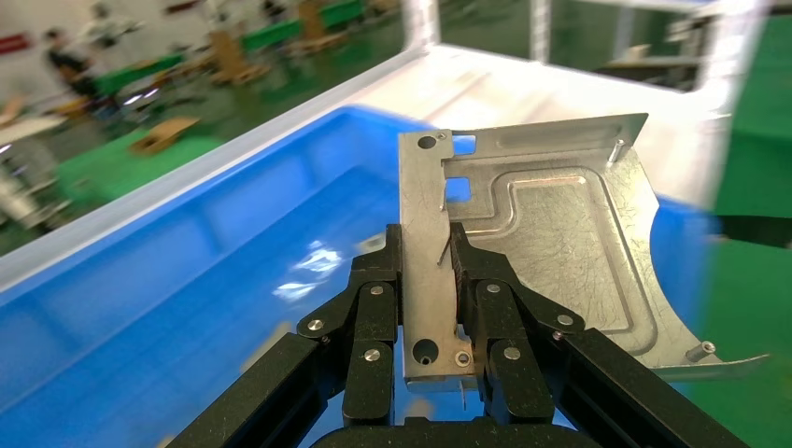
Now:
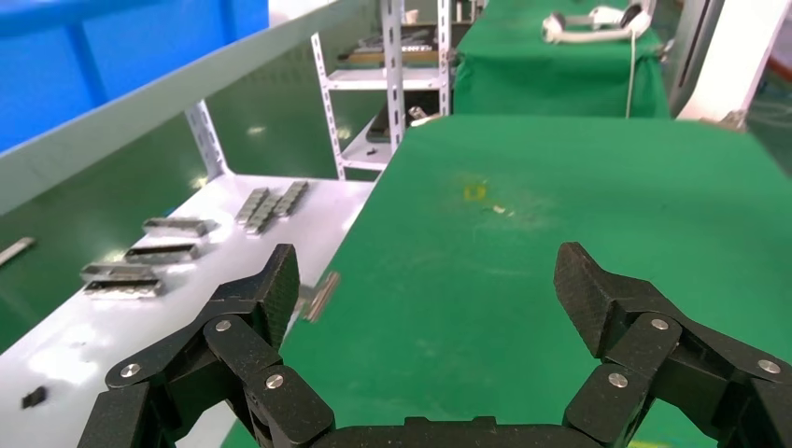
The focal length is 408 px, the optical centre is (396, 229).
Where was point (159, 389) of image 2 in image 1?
on the gripper
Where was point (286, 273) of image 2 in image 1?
on the gripper
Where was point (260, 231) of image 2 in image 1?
hidden
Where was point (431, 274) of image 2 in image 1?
out of view
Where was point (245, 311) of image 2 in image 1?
on the gripper
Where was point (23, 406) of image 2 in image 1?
out of view
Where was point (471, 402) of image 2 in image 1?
out of view
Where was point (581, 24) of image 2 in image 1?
out of view
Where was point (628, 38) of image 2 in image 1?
out of view
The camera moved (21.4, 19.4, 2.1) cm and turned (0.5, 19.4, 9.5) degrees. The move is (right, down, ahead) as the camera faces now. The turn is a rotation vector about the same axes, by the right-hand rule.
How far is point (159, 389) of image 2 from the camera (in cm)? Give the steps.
Same point in image 1: it moves with the camera, so can't triangulate
Depth by eye ≈ 9.2 cm
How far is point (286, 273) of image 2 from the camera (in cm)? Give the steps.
Same point in image 1: it moves with the camera, so can't triangulate
Depth by eye ≈ 14.1 cm
